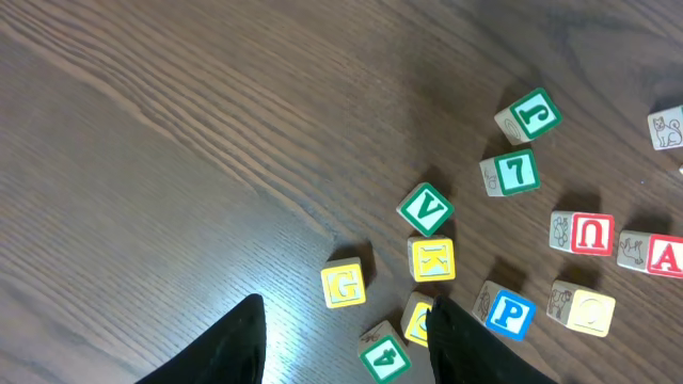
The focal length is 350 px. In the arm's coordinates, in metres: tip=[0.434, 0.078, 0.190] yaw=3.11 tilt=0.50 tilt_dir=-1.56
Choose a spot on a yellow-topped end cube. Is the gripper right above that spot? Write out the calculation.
Yellow-topped end cube: at (343, 272)
Going straight down, the gripper lands at: (347, 242)
Gap right in the picture ≈ -0.002 m
Gap up in the picture ≈ -0.020 m
Picture right, in the arm's axes = (cos(yaw), sin(yaw)) = (cos(3.11), sin(3.11)) = (-1.000, 0.032)
Picture up, in the arm's axes = (-sin(yaw), cos(yaw)) = (-0.032, -1.000)
Move = gap right × picture right + gap up × picture up = -0.002 × (-1.000, 0.032) + (-0.020) × (-0.032, -1.000) = (0.003, 0.020) m
New position = tip + move = (0.434, 0.078) + (0.003, 0.020) = (0.437, 0.098) m
Distance to move = √(0.003² + 0.020²) = 0.02022 m
Lined up (within 0.02 m)? 0.02022 ≥ 0.02, so no
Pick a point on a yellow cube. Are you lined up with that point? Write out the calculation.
Yellow cube: at (430, 250)
Going straight down, the gripper lands at: (347, 242)
Gap right in the picture ≈ 0.062 m
Gap up in the picture ≈ -0.002 m
Picture right, in the arm's axes = (cos(yaw), sin(yaw)) = (cos(3.11), sin(3.11)) = (-1.000, 0.032)
Picture up, in the arm's axes = (-sin(yaw), cos(yaw)) = (-0.032, -1.000)
Move = gap right × picture right + gap up × picture up = 0.062 × (-1.000, 0.032) + (-0.002) × (-0.032, -1.000) = (-0.062, 0.004) m
New position = tip + move = (0.434, 0.078) + (-0.062, 0.004) = (0.372, 0.082) m
Distance to move = √((-0.062)² + 0.004²) = 0.062 m
Lined up (within 0.02 m)? 0.062 ≥ 0.02, so no
